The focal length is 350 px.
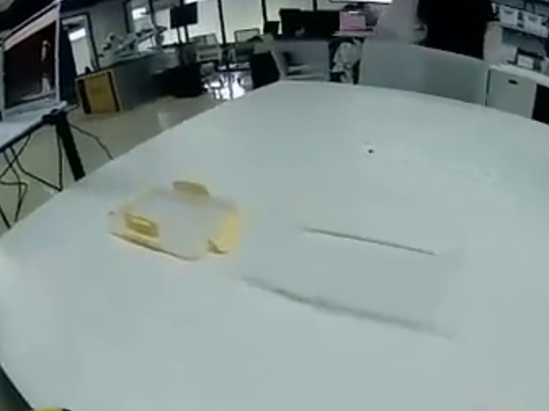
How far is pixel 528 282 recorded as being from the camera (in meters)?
0.292

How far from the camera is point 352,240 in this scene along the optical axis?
37.8cm

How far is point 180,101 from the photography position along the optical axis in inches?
174.94

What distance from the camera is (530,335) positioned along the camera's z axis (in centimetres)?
23.7

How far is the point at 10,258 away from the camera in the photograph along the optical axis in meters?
0.410

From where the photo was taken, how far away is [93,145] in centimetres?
331.6

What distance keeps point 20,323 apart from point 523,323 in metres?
0.530

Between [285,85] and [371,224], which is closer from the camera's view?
[371,224]

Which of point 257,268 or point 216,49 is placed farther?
point 216,49

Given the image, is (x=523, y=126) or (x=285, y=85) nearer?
(x=523, y=126)

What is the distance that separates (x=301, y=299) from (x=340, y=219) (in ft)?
0.459

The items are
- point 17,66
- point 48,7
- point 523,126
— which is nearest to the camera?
point 48,7

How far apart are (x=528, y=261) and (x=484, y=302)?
0.351 feet

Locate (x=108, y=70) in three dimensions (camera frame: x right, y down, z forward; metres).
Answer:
(-2.231, -1.929, 4.102)

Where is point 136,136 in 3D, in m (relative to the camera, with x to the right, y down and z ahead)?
(-1.402, -0.746, 3.301)

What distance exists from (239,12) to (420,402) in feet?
20.220

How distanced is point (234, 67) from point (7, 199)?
12.040ft

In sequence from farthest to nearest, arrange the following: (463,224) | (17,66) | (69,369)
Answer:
(17,66)
(463,224)
(69,369)

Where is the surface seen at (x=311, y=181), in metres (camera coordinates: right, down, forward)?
(0.054, -0.035, 0.506)

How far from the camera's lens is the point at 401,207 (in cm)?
43.2

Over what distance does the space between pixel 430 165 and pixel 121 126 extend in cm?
395.8

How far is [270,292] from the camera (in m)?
0.318

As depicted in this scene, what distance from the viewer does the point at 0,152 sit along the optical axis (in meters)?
0.519
